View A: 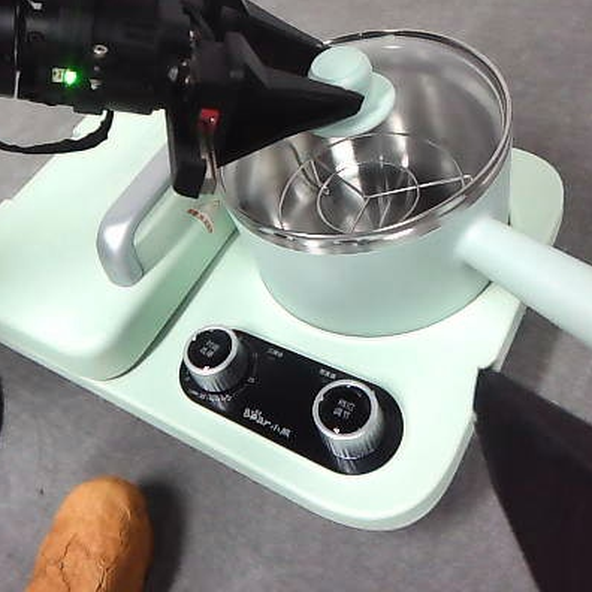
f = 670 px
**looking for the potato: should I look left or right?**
Left.

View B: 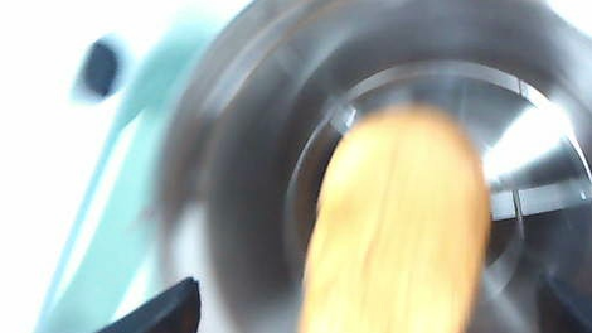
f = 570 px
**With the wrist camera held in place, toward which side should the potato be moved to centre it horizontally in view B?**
Left.

